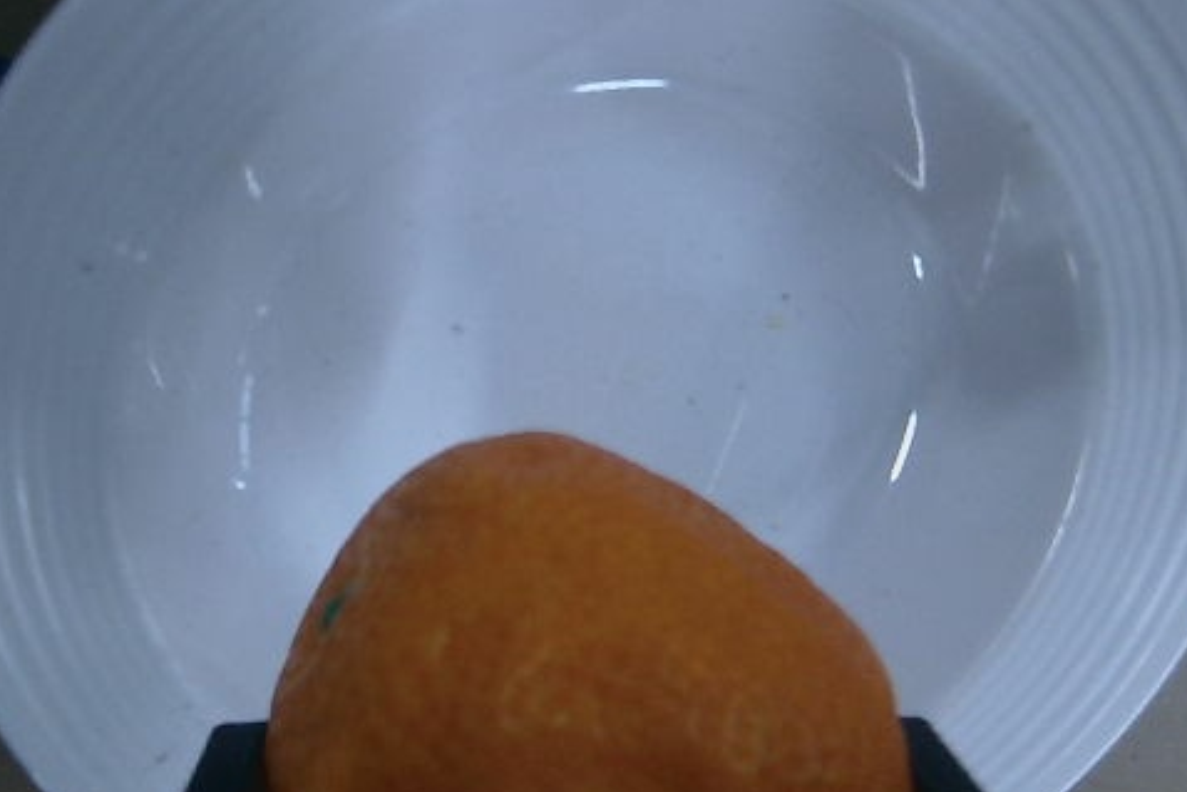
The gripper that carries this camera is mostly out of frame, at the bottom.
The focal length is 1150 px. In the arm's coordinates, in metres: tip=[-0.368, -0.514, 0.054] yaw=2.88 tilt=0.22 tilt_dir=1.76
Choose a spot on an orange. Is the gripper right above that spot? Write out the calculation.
Orange: at (577, 721)
Going straight down, the gripper lands at: (508, 565)
Gap right in the picture ≈ -0.003 m
Gap up in the picture ≈ 0.028 m, after correcting for the viewing angle (in raw pixels, the point is below the landing spot)
Picture right, in the arm's axes = (cos(yaw), sin(yaw)) = (cos(2.88), sin(2.88)) = (-0.966, 0.259)
Picture up, in the arm's axes = (-sin(yaw), cos(yaw)) = (-0.259, -0.966)
Move = gap right × picture right + gap up × picture up = -0.003 × (-0.966, 0.259) + 0.028 × (-0.259, -0.966) = (-0.004, -0.028) m
Target = tip + move = (-0.368, -0.514) + (-0.004, -0.028) = (-0.372, -0.542) m
Length of the move = √((-0.004)² + (-0.028)²) = 0.028 m
Lined up (within 0.02 m)? 0.028 ≥ 0.02, so no
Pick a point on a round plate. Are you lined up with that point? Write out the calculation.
Round plate: at (738, 120)
Going straight down, the gripper lands at: (508, 565)
Gap right in the picture ≈ 0.036 m
Gap up in the picture ≈ 0.082 m
Picture right, in the arm's axes = (cos(yaw), sin(yaw)) = (cos(2.88), sin(2.88)) = (-0.966, 0.259)
Picture up, in the arm's axes = (-sin(yaw), cos(yaw)) = (-0.259, -0.966)
Move = gap right × picture right + gap up × picture up = 0.036 × (-0.966, 0.259) + 0.082 × (-0.259, -0.966) = (-0.056, -0.070) m
Target = tip + move = (-0.368, -0.514) + (-0.056, -0.070) = (-0.424, -0.584) m
Length of the move = √((-0.056)² + (-0.070)²) = 0.090 m
Lined up (within 0.02 m)? 0.090 ≥ 0.02, so no
